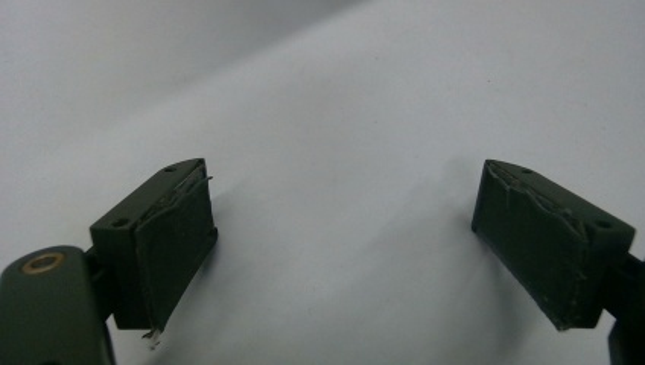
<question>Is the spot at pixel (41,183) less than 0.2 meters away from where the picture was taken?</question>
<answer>Yes.</answer>
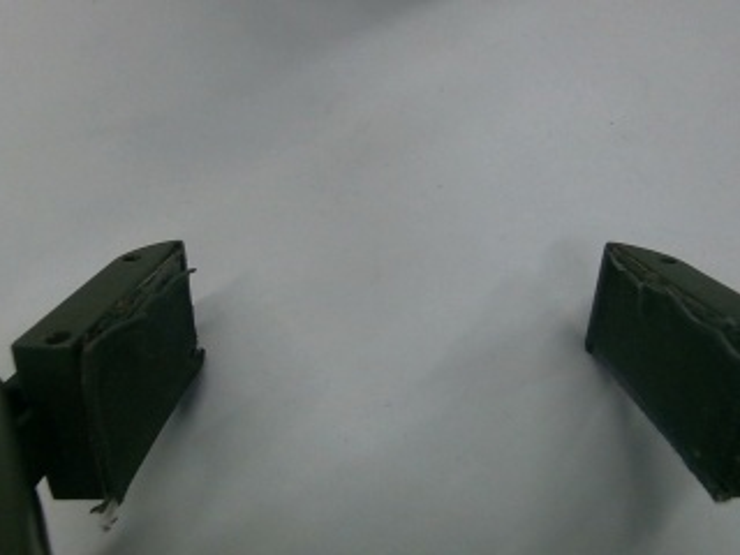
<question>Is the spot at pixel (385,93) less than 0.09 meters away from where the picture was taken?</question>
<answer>No.</answer>
